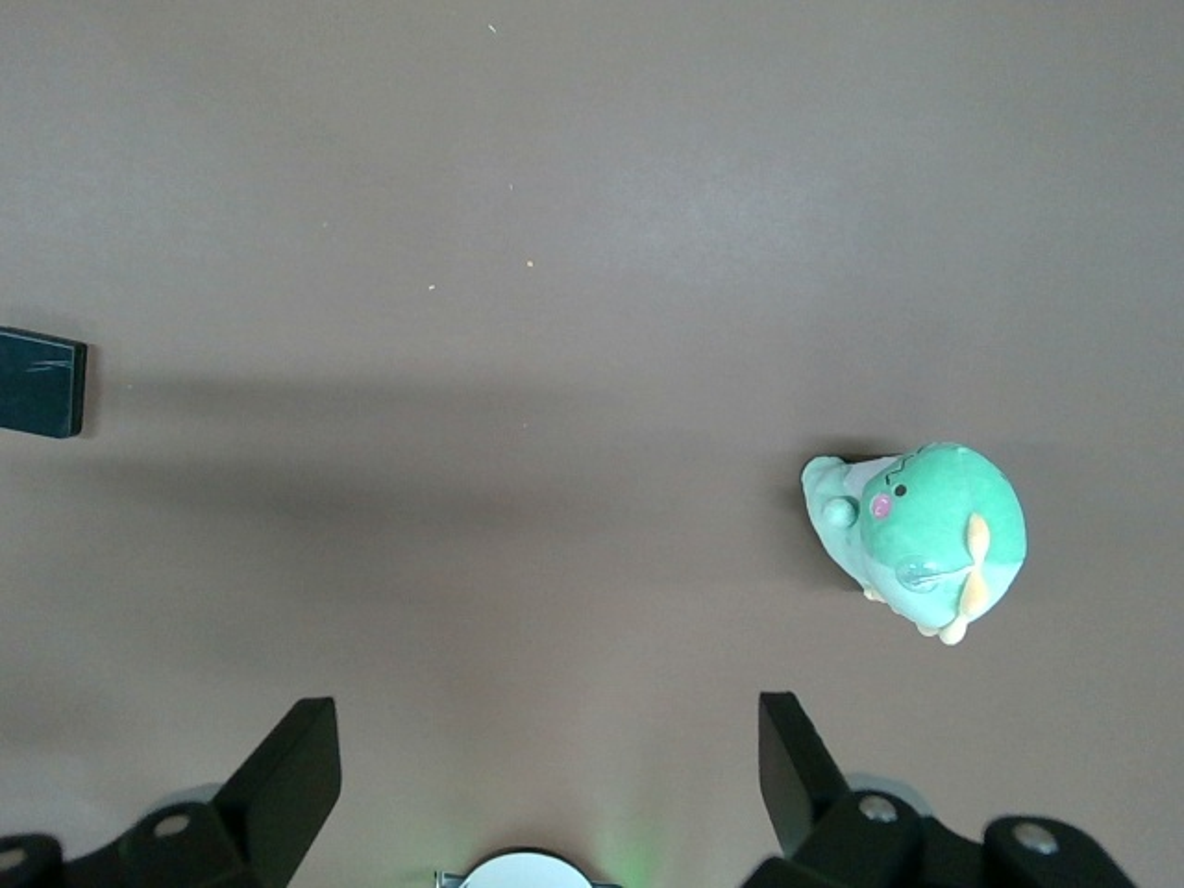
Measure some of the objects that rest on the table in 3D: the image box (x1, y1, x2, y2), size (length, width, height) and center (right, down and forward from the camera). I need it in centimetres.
1. green plush toy: [803, 442, 1027, 644], [11.8, 9.2, 18.4], [22.6, 4.7, 53.0] cm

